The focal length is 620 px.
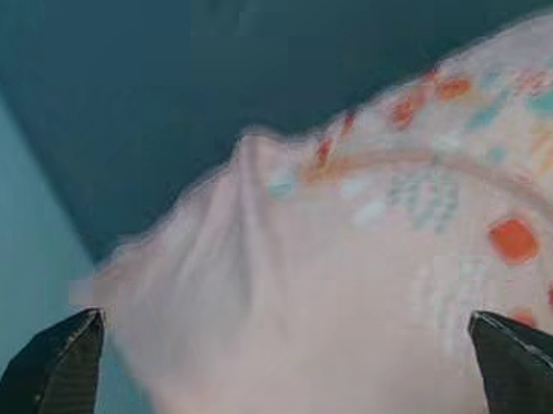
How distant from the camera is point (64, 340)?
0.092m

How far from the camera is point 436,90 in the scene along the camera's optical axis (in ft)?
1.782

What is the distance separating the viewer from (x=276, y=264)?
424 millimetres

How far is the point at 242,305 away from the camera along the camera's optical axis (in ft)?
1.357

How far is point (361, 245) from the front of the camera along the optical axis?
16.17 inches

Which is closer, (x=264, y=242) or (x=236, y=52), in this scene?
(x=264, y=242)

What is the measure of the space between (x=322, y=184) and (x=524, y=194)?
14.1 cm

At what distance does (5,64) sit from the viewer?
0.547m

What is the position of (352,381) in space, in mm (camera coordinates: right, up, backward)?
(46, -107, -374)

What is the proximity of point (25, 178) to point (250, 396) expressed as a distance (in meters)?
0.421

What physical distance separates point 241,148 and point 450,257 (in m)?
0.251

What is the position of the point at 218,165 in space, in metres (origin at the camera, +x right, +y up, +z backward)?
(-0.061, 0.043, -0.649)

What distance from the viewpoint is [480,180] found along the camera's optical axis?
419 millimetres

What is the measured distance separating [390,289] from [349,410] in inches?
3.10

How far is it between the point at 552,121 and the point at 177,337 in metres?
0.302

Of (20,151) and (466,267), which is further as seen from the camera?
(20,151)

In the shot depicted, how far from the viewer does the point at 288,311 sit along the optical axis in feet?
1.306

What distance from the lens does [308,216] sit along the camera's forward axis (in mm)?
447

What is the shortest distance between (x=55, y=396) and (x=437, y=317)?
1.076 ft

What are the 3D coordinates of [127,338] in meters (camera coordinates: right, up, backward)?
(-0.129, -0.114, -0.520)

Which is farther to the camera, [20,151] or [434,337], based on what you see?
[20,151]
